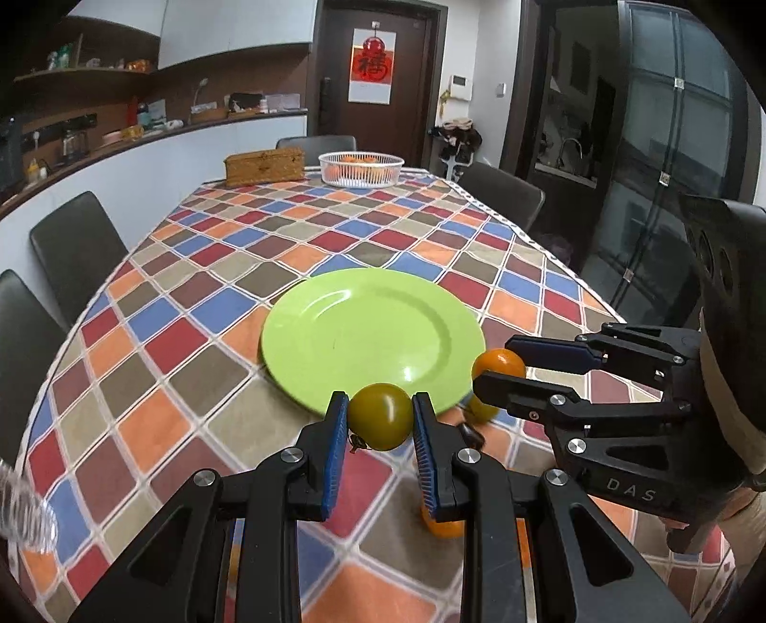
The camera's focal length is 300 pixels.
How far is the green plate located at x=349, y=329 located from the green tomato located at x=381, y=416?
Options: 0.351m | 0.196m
0.196m
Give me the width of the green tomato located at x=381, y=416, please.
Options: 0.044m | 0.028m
0.028m
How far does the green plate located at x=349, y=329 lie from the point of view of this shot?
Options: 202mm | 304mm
304mm
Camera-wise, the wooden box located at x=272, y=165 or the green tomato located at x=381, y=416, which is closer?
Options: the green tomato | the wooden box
the green tomato
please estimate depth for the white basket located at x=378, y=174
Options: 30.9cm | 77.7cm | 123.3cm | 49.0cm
77.7cm
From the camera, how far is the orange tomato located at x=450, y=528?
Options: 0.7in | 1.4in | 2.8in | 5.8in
5.8in
